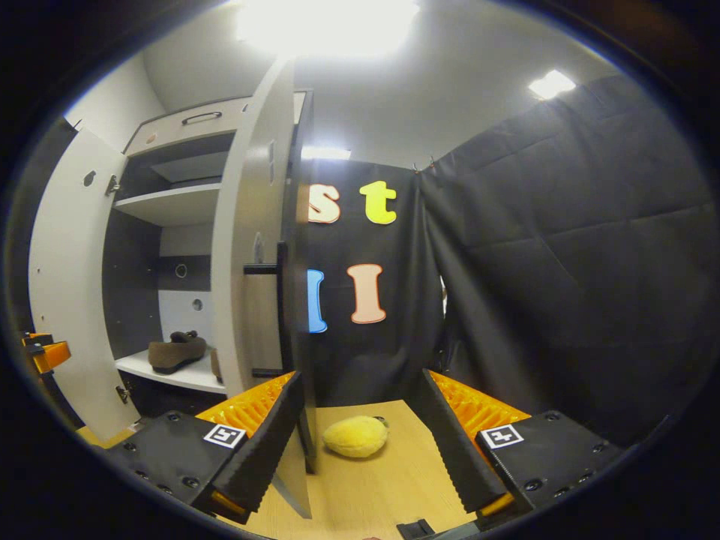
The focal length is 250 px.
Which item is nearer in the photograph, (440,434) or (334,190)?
(440,434)

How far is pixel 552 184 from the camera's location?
509 mm

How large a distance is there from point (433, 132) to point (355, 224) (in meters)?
0.840

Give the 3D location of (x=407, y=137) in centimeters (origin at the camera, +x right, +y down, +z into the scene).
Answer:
(28.0, -89.7, 120.8)

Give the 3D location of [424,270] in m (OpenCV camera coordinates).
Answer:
(0.307, 0.001, 1.107)

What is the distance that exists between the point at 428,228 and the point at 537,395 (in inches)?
37.67

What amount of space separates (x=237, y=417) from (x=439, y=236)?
1100 mm

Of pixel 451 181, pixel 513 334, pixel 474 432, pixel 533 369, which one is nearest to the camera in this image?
pixel 474 432

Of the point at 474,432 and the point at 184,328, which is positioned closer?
the point at 474,432

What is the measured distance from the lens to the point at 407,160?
1.275m

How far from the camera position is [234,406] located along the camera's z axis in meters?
0.087

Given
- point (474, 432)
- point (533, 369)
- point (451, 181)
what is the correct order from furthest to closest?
point (451, 181) → point (533, 369) → point (474, 432)

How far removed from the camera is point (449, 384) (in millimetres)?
116

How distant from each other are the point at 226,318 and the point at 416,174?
133.7 cm

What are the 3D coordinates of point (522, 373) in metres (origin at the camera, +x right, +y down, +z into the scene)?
(0.529, 0.377, 0.578)

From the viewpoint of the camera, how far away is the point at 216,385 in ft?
1.180

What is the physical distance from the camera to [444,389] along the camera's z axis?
112 mm

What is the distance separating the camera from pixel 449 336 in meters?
0.991

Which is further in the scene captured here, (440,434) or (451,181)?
(451,181)

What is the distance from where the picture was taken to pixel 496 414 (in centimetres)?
7.7

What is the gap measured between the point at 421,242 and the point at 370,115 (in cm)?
95.2

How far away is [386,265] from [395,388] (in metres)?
0.705

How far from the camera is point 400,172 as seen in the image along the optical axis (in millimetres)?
1219
